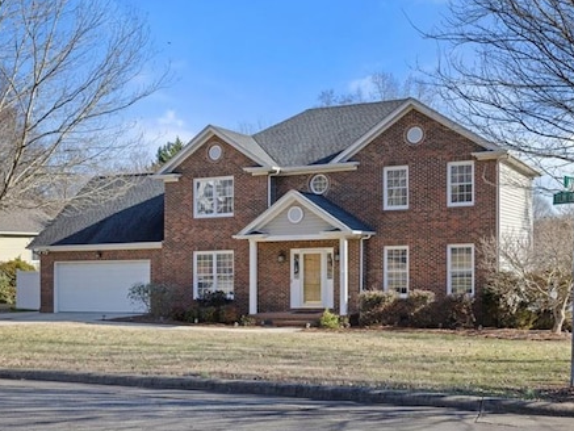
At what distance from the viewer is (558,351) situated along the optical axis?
637 inches

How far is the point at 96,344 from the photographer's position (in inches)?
672

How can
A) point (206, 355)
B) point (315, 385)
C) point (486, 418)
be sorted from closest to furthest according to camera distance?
1. point (486, 418)
2. point (315, 385)
3. point (206, 355)

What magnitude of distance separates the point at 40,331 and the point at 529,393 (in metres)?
14.7

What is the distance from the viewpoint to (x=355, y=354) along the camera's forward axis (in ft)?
50.2

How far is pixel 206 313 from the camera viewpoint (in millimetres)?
25759

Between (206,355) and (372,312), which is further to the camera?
(372,312)

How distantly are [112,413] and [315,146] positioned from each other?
19419 mm

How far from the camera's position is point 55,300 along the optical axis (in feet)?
103

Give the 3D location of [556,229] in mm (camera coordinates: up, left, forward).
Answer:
(-385, -7520, 21754)

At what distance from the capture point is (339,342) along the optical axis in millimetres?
18244

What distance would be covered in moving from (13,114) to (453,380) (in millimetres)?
13136

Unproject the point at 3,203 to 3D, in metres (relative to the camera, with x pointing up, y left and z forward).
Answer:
(0.29, 6.50, 18.20)

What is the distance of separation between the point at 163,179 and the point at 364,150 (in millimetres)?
7701

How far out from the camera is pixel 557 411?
29.4 feet

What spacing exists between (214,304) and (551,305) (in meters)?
11.0

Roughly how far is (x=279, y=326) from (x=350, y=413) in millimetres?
15477

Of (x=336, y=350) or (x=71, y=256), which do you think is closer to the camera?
(x=336, y=350)

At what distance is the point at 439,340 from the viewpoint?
18833 millimetres

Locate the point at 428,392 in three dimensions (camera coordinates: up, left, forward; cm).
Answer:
(-224, -180, 994)

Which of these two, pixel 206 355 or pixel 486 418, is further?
pixel 206 355

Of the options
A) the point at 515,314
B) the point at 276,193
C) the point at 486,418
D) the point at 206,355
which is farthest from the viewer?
the point at 276,193

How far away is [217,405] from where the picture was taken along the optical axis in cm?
973
